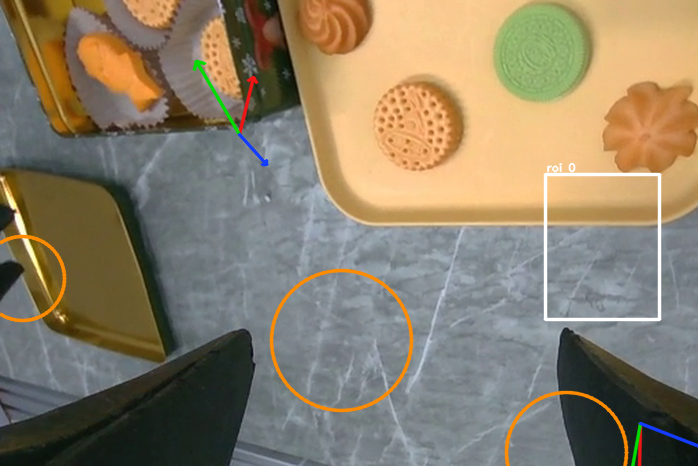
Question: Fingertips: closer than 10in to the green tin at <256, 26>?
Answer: yes

